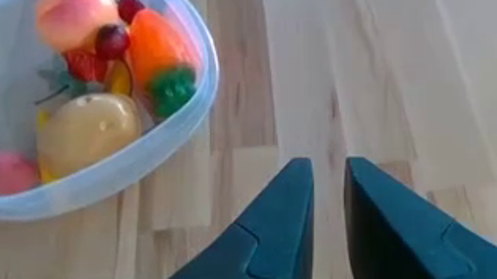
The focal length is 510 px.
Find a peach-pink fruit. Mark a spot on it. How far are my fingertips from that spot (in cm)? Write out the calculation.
Where the fingertips would meet: pixel (331, 179), depth ≈ 10.9 cm
Peach-pink fruit: pixel (74, 10), depth ≈ 33.3 cm
Forward = object depth − fingertip depth = 33.3 − 10.9 = 22.4 cm
Right of the fingertips ≈ -14.6 cm
Down from the fingertips ≈ -7.2 cm
Distance = √(forward² + right² + down²) = √(22.4² + (-14.6)² + (-7.2)²) = 27.7 cm
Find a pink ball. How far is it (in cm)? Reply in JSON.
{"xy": [11, 169], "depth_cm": 29.0}
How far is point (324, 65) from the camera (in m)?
0.37
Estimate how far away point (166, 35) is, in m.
0.34
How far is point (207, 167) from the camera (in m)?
0.32
